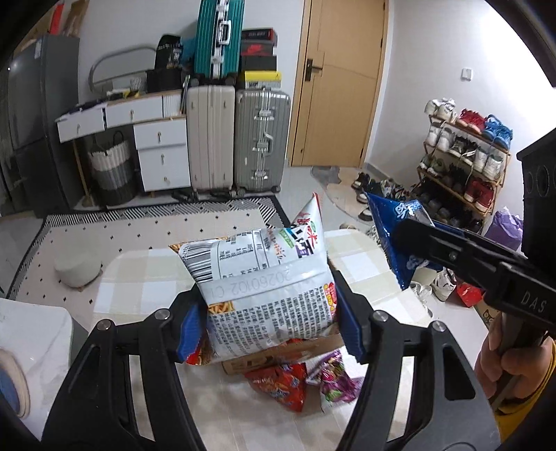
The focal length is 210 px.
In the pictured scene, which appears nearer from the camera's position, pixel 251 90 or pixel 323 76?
pixel 251 90

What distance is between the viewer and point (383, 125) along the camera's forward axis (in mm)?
1980

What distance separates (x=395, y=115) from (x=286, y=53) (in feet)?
4.12

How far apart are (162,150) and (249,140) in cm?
55.4

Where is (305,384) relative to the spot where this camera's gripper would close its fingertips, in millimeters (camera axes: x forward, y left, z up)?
(129, -50, -220)

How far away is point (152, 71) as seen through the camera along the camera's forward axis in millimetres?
890

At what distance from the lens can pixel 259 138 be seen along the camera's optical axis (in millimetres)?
1295

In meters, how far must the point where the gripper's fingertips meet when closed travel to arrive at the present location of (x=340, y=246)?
0.44

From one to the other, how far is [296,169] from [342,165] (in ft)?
1.97

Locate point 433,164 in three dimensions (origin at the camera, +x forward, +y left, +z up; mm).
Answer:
(1231, -1187, 413)

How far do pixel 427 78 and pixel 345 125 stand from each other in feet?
3.38

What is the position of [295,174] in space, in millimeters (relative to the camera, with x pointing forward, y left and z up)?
(1907, -204, 411)

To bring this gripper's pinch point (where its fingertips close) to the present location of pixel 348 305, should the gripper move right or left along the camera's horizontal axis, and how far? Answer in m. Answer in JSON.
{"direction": "right", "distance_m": 0.033}

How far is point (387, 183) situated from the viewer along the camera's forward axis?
173.3cm

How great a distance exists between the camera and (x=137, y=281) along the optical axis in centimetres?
38.3

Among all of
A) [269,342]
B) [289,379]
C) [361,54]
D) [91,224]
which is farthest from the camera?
[361,54]

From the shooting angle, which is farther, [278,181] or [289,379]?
[278,181]

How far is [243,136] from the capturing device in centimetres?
126.8

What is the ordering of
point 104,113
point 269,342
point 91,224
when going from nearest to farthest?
point 269,342 → point 104,113 → point 91,224

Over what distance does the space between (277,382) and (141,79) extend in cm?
161.9

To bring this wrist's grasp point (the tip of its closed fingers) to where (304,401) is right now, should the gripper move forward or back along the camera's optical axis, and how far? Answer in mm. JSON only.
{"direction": "forward", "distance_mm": 110}

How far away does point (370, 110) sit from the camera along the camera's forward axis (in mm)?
1937

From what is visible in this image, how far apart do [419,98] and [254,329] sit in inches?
88.33

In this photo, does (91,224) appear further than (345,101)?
No

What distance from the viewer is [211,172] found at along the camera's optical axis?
1355mm

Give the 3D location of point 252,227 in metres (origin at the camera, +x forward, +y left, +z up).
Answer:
(1.249, 0.120, -0.040)

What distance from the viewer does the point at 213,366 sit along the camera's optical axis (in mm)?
280
